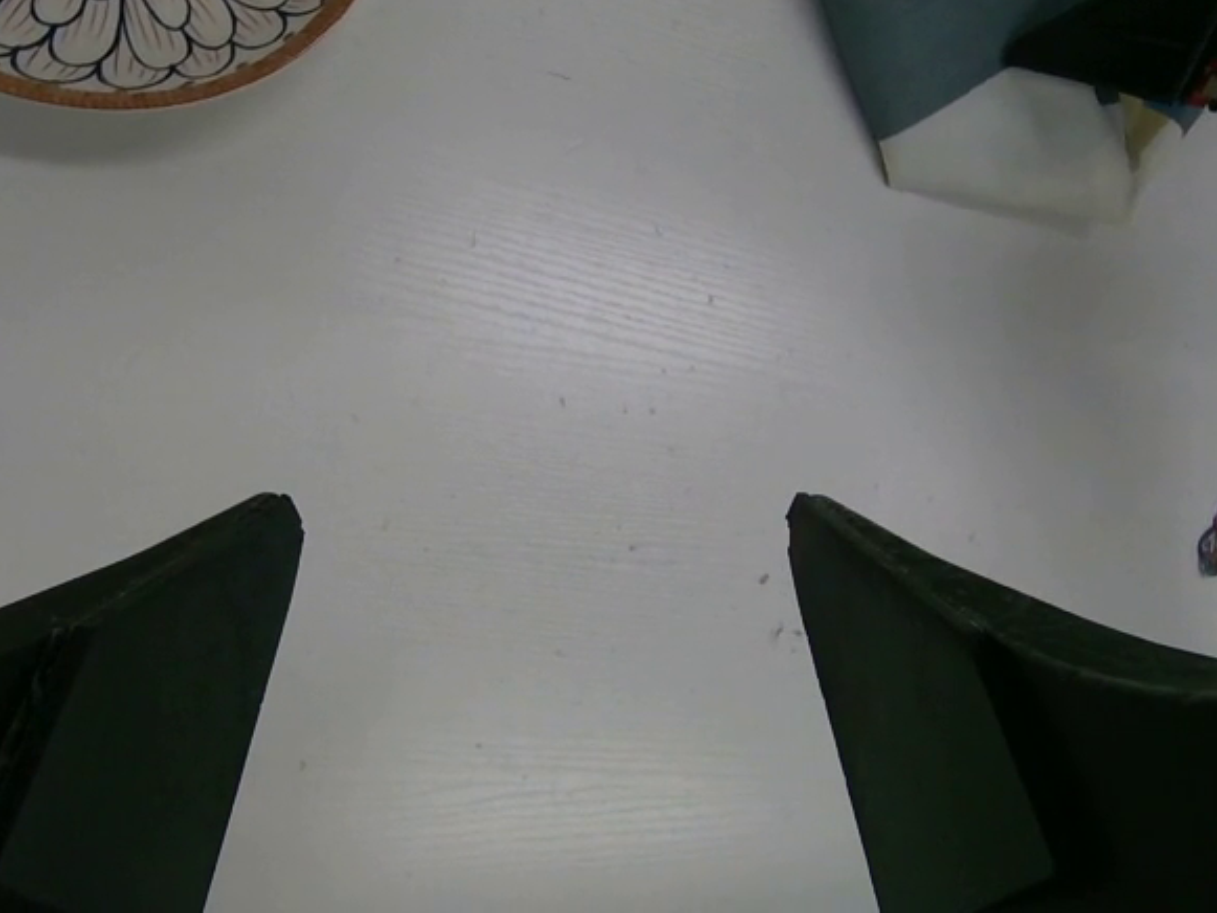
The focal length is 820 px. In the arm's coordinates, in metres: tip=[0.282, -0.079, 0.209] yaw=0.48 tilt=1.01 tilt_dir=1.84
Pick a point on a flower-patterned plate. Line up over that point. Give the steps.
Flower-patterned plate: at (76, 7)
Spot straight below the gripper: (404, 500)
Gap right in the image ≈ -0.125 m
Gap up in the image ≈ 0.181 m
Image right, in the arm's axes = (cos(yaw), sin(yaw)) = (cos(0.48), sin(0.48)) = (0.887, 0.462)
Image up, in the arm's axes = (-sin(yaw), cos(yaw)) = (-0.462, 0.887)
Move = gap right · image right + gap up · image up = -0.125 · (0.887, 0.462) + 0.181 · (-0.462, 0.887) = (-0.194, 0.103) m
New position = tip + move = (0.282, -0.079) + (-0.194, 0.103) = (0.088, 0.024) m
Length of the move = √((-0.194)² + 0.103²) = 0.220 m
Already lined up (within 0.02 m)? 0.220 ≥ 0.02, so no
